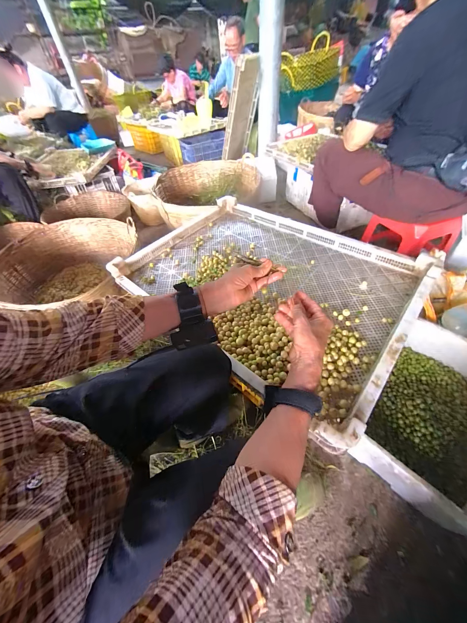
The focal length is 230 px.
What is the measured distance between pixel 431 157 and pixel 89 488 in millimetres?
1283

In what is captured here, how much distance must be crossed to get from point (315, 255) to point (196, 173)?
114.0 centimetres

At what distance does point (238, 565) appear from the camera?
7.60 inches

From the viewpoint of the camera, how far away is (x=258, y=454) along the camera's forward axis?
0.907ft

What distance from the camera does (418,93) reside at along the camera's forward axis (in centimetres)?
78.8

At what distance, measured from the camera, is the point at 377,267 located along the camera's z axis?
28.75 inches

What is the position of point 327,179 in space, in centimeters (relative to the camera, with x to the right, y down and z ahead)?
(43.9, -61.7, 107.3)

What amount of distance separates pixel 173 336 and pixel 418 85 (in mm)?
1168

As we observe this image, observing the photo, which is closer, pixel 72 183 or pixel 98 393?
pixel 98 393

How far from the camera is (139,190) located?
1748mm

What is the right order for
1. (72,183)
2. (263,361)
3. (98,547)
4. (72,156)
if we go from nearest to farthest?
(98,547)
(263,361)
(72,183)
(72,156)

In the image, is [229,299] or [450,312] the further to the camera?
[450,312]

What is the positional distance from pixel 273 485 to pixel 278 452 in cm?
4.1

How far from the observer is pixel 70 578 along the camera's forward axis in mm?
198

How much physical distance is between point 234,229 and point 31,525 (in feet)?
3.044

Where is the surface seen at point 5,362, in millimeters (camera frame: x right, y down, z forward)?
(-233, 53, 235)

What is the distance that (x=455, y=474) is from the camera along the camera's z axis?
54.6 cm

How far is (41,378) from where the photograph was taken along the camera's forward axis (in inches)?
11.16

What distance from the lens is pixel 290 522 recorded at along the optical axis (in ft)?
0.721

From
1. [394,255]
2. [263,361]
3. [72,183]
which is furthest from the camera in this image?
[72,183]

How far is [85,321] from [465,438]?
0.914 metres

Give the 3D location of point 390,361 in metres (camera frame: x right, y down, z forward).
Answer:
(0.327, 0.104, 0.477)

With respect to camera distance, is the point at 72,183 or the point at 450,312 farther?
the point at 72,183
